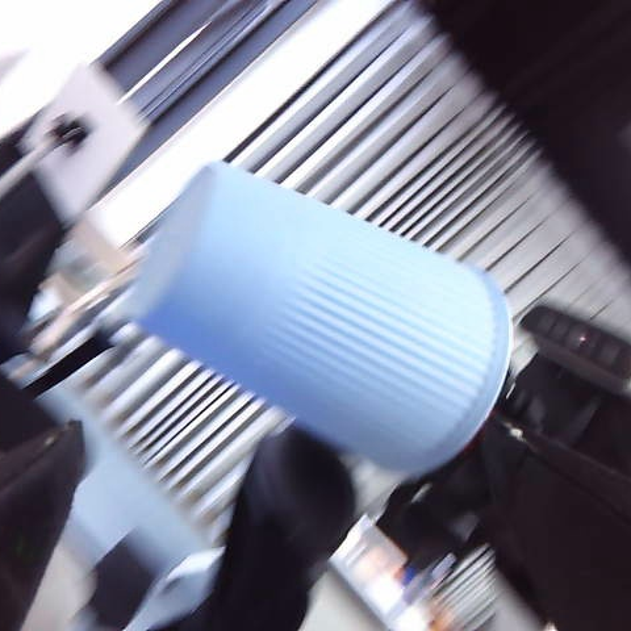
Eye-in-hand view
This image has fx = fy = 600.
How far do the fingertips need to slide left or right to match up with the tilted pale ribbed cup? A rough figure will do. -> right: 1 cm
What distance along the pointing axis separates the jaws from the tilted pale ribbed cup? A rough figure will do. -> approx. 6 cm
